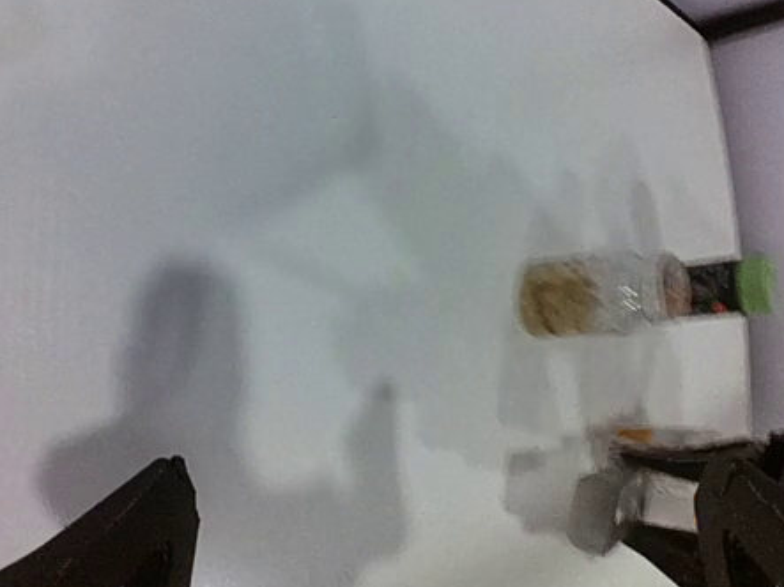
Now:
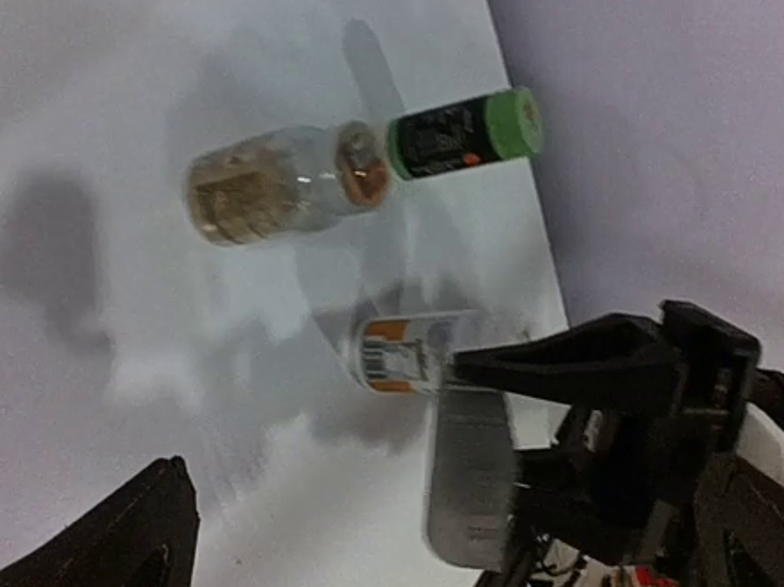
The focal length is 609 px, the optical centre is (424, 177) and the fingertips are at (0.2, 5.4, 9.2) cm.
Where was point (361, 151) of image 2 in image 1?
[674, 276]
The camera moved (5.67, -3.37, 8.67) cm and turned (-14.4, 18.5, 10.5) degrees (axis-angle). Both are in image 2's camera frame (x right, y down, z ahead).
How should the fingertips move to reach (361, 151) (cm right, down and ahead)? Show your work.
Same point in image 1: (674, 276)
Lens distortion: too large to triangulate
Depth by eye: about 25.4 cm
Right of the camera = (x - centre x) * depth / focal length = (361 - 424) * 25.4 / 609 = -2.6 cm
Down from the camera = (y - centre y) * depth / focal length = (151 - 177) * 25.4 / 609 = -1.1 cm
From the fingertips = (right, down, depth) - fingertips = (-2.6, -1.1, 25.4) - (0.2, 5.4, 9.2) = (-2.8, -6.5, 16.2) cm
If I closed now, would that point be between the fingertips? no
